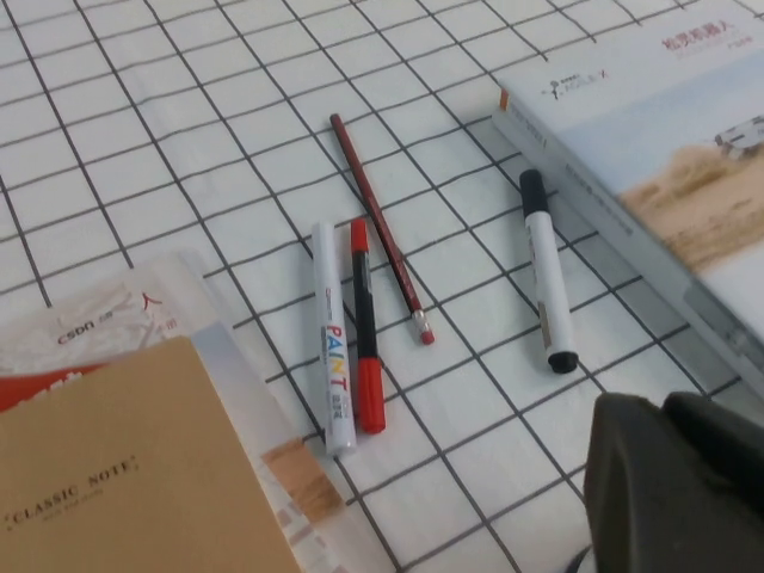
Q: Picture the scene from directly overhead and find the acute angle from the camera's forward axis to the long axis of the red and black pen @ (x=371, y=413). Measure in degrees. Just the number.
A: 9
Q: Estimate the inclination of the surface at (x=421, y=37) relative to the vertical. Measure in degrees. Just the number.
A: 90
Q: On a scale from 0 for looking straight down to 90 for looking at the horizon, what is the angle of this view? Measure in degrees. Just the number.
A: 36
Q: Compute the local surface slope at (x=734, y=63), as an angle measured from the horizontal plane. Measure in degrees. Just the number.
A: 0
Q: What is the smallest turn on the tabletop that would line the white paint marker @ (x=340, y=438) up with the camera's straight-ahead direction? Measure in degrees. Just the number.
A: 11
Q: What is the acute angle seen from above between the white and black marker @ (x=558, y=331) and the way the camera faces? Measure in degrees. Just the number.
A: 6
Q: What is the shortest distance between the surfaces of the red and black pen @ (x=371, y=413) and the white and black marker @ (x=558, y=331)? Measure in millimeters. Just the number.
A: 91
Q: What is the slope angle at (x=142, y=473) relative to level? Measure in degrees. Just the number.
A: 3
